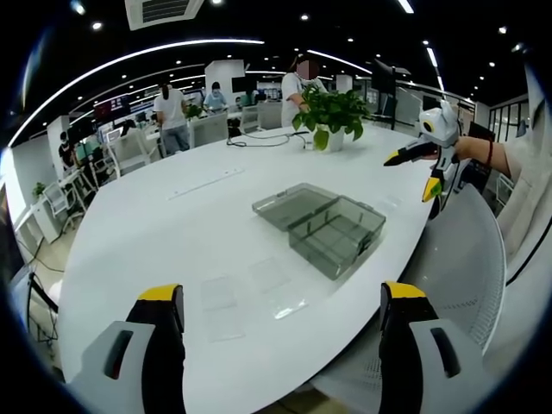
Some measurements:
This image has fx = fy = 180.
(1) Does the gap between the lens and the box at [323, 226] exceed 0.19 m? Format: JSON
Solution: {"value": true}
(2) Need depth of pixel [353, 232] from the camera. (in meters) Format: JSON
Solution: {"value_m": 0.349}
(3) Looking at this photo, is pixel [310, 97] or pixel [353, 80] farther from where the picture was taken? Format: JSON
Solution: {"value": "pixel [353, 80]"}
